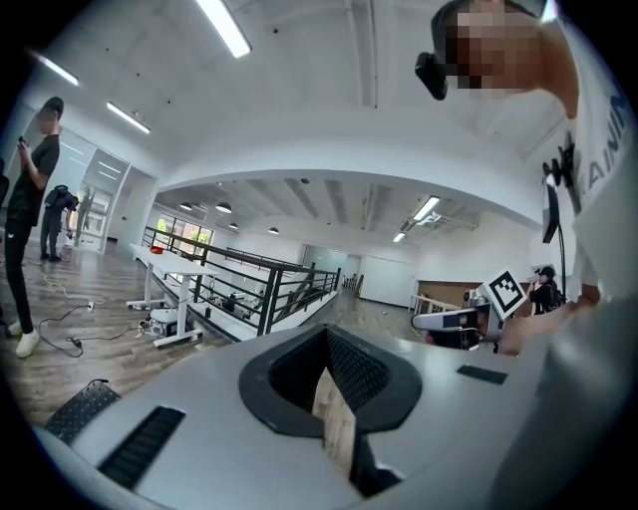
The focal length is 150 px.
the point at (262, 138) camera range = 193 cm
the point at (396, 203) z-depth = 416 cm
distance from camera to the point at (366, 248) = 598 cm
lens-to-point at (207, 338) distance = 128 cm
